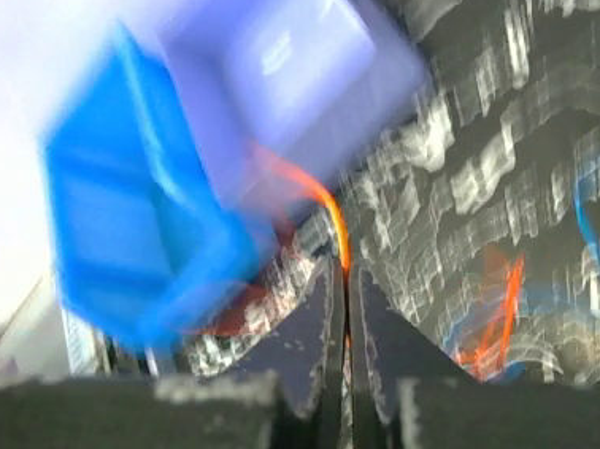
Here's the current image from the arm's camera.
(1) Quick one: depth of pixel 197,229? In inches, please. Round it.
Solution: 24 inches
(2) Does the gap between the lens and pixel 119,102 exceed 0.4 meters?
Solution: yes
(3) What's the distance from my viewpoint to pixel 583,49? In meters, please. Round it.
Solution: 0.38 meters
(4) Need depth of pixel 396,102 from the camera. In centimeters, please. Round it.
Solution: 44 centimeters
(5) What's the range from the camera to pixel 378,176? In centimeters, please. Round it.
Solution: 47 centimeters
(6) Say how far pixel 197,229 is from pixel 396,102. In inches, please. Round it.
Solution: 10 inches
